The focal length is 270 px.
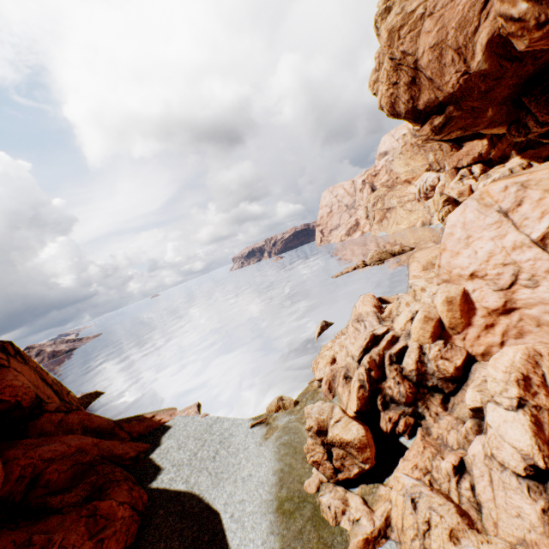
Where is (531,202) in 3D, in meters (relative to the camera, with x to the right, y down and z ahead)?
(10.40, -2.90, 11.12)

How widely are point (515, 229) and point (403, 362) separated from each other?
25.7 ft

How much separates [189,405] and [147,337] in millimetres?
56830

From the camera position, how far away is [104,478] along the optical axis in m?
14.5

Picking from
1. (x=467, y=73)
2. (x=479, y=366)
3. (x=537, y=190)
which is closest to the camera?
(x=537, y=190)

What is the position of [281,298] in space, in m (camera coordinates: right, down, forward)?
(1.58, 5.13, 59.66)

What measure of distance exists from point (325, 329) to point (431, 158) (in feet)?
241

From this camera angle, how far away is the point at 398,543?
9.67m

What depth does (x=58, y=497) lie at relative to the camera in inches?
497

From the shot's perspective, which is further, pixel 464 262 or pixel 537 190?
pixel 464 262

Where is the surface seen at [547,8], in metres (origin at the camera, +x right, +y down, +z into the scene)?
(8.53, -8.32, 8.57)

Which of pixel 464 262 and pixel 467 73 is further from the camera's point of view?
pixel 467 73

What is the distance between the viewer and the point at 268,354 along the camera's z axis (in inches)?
1281

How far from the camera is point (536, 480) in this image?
7.49 meters

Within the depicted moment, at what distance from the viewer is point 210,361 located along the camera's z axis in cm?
3812

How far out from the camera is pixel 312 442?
13211mm

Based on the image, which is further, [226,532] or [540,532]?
[226,532]

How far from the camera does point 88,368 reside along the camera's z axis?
67.6m

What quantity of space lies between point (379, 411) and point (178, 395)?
2470 cm

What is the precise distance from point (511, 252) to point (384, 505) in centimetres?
1153

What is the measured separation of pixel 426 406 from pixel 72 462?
1913cm

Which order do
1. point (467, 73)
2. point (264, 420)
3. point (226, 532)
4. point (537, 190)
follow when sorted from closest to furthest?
1. point (537, 190)
2. point (226, 532)
3. point (264, 420)
4. point (467, 73)

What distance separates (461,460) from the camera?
10047 millimetres
